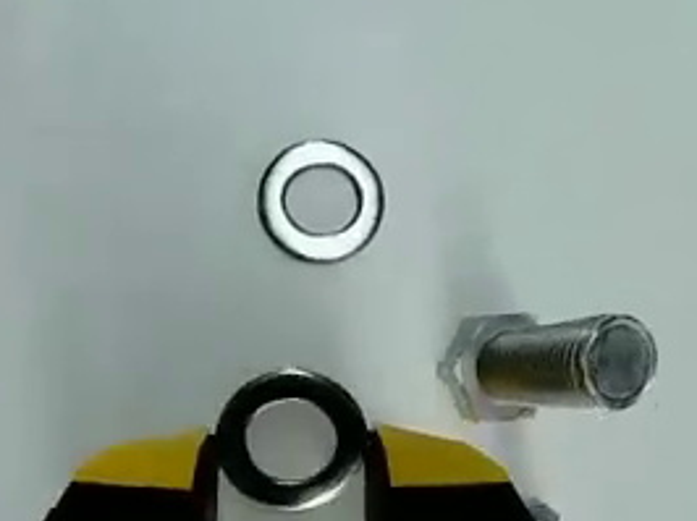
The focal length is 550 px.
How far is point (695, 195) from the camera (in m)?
0.162
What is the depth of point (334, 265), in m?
0.158
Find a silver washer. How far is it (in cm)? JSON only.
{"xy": [320, 247], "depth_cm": 15.9}
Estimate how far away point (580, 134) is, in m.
0.169
